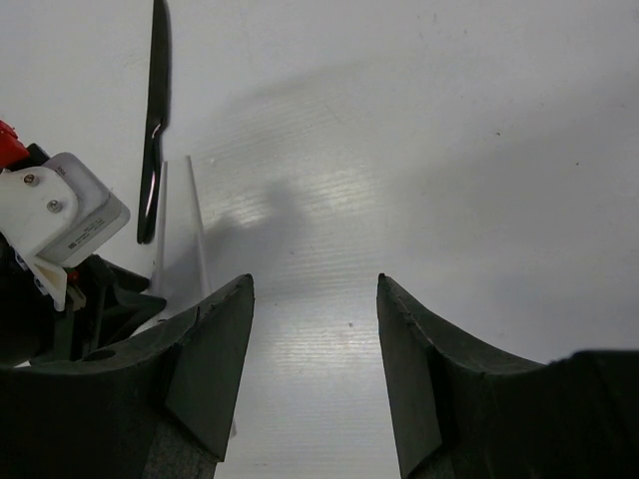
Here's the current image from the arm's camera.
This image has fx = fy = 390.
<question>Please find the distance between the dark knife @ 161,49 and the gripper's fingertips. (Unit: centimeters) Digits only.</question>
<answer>28.3</answer>
